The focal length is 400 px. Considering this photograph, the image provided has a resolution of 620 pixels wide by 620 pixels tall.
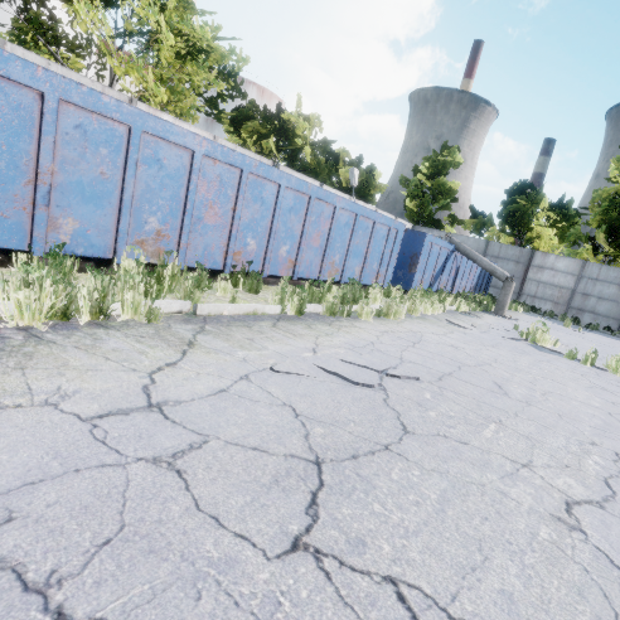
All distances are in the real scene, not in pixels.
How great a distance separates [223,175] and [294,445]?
18.7ft

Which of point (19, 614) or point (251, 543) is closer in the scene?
point (19, 614)

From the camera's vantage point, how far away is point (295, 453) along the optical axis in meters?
2.44

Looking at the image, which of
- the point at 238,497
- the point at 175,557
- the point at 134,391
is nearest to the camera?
the point at 175,557

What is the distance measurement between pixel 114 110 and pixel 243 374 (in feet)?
13.6

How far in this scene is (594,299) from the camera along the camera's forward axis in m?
22.5

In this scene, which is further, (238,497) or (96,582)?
(238,497)

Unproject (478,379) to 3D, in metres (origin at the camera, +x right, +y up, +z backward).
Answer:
(2.23, -0.92, -5.09)

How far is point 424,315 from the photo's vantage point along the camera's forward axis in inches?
399

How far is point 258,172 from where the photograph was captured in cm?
759

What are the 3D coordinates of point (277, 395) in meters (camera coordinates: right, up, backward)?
(-0.25, -0.69, -3.24)

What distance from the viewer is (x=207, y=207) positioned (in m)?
7.02

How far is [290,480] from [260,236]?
21.3ft

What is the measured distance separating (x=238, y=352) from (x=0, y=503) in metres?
2.49

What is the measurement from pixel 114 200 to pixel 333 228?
16.9 feet

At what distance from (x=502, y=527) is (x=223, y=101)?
19852mm

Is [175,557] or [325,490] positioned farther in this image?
[325,490]

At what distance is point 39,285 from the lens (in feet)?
12.1

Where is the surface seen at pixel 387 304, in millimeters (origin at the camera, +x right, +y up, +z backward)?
(1623, 110, -8213)

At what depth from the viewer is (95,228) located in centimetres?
578

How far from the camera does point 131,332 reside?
3.97 meters

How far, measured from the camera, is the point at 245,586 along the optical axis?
146 centimetres

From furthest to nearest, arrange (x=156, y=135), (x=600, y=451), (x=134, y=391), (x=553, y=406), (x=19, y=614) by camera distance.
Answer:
(x=156, y=135) > (x=553, y=406) > (x=600, y=451) > (x=134, y=391) > (x=19, y=614)
